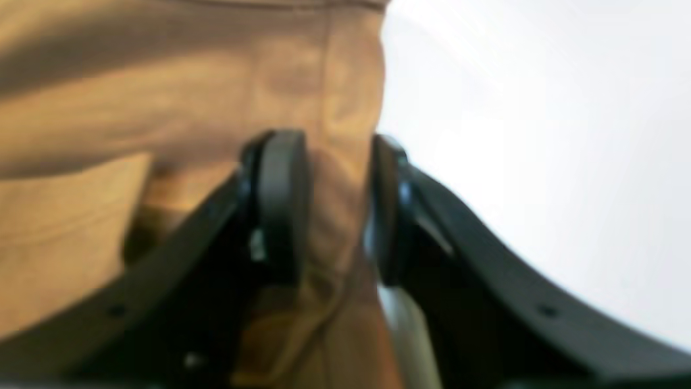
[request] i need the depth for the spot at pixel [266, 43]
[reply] Roughly 121 mm
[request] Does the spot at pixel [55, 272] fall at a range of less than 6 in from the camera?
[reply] Yes
